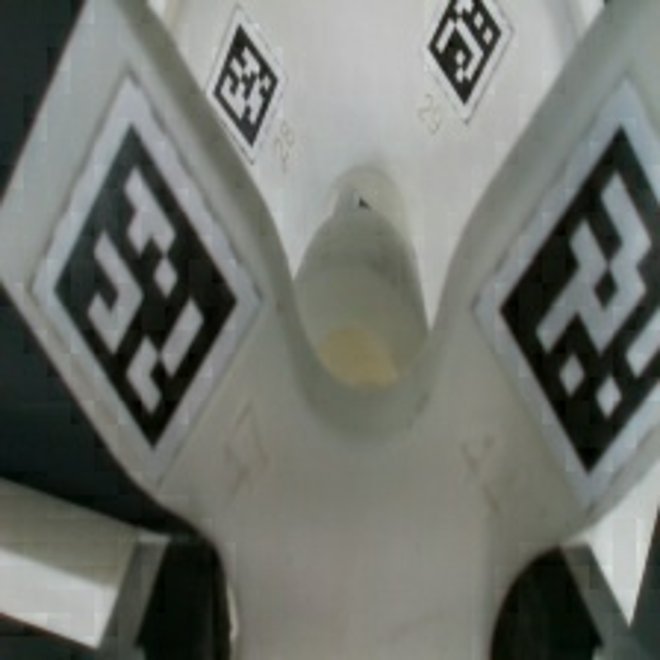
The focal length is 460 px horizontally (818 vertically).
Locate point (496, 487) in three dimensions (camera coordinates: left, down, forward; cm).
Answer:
(-2.4, 1.4, 6.9)

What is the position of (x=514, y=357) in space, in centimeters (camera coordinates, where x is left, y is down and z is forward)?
(-2.4, 0.3, 6.3)

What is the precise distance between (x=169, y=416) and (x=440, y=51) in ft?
0.498

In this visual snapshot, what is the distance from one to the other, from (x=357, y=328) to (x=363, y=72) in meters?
0.099

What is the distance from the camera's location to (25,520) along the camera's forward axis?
9.12 inches

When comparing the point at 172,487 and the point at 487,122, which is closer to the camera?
the point at 172,487

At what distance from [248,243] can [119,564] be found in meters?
0.201

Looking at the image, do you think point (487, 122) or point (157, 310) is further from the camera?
point (487, 122)

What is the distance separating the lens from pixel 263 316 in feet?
0.210

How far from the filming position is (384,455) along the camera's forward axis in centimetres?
7.0

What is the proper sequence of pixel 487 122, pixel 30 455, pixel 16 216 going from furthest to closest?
pixel 30 455
pixel 487 122
pixel 16 216

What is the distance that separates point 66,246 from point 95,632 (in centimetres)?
19.5

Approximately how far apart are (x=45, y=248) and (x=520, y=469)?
68 millimetres

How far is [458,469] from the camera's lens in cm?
6.9

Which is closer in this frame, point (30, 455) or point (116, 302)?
point (116, 302)

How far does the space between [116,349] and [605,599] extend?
0.250ft

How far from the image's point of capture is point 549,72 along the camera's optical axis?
0.601ft

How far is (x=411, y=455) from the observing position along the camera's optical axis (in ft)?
0.227

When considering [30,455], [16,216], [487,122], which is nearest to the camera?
[16,216]

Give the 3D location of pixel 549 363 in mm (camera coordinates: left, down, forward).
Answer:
(-29, 3, 63)

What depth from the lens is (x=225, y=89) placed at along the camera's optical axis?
7.73 inches

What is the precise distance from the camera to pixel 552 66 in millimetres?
183

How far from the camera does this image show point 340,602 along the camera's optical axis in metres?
0.076
